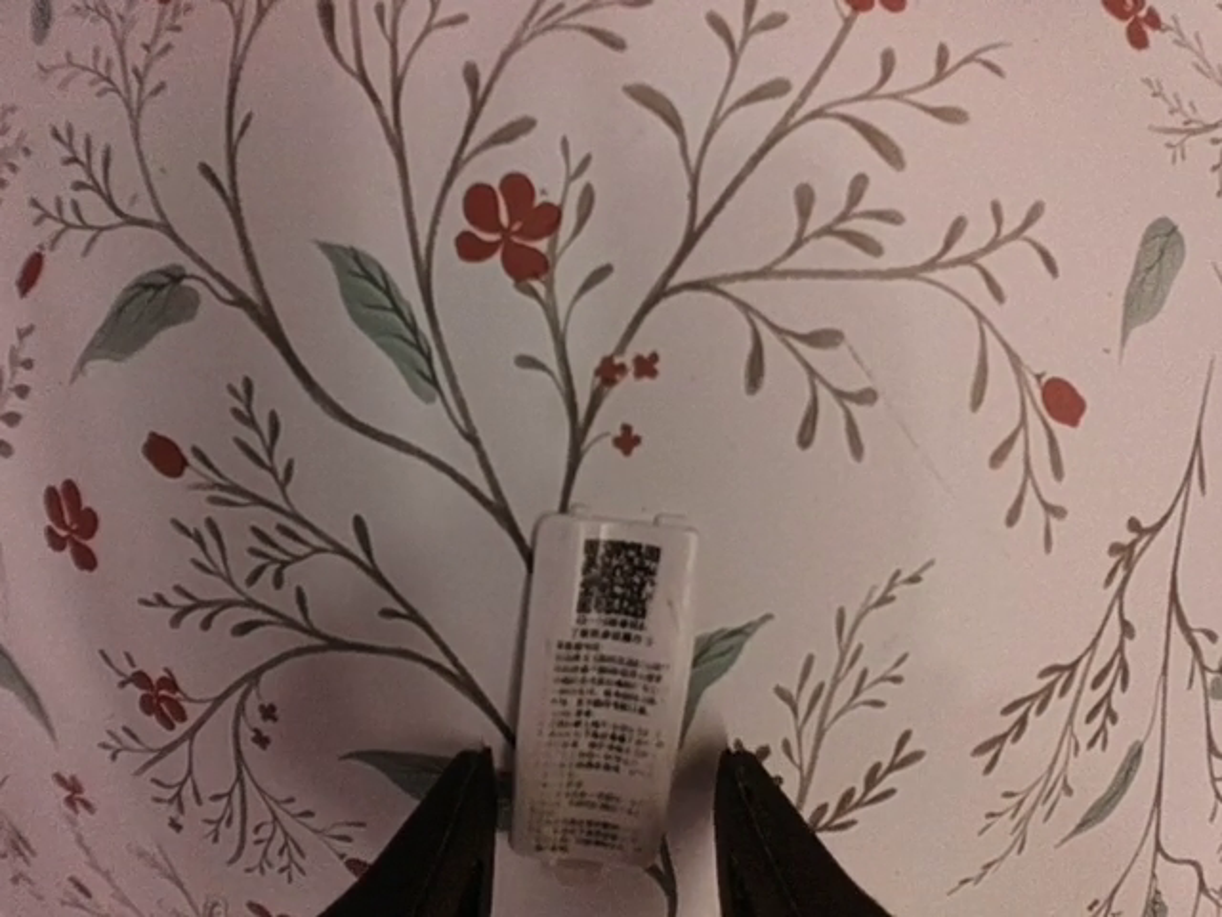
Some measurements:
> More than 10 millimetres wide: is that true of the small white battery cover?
yes
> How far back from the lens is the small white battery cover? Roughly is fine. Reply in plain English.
Seen from the camera, the small white battery cover lies at a depth of 90 millimetres.
